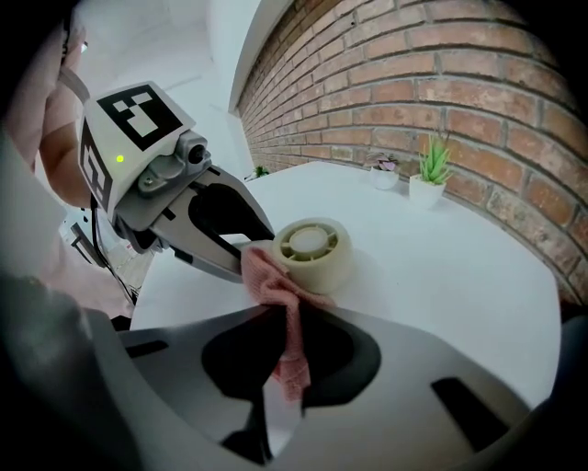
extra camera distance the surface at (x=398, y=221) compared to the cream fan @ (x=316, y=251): 5.9 cm
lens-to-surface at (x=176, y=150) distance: 8.7 cm
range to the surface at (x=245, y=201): 14.4 cm
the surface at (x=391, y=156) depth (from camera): 21.8 cm
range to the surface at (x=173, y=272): 17.5 cm
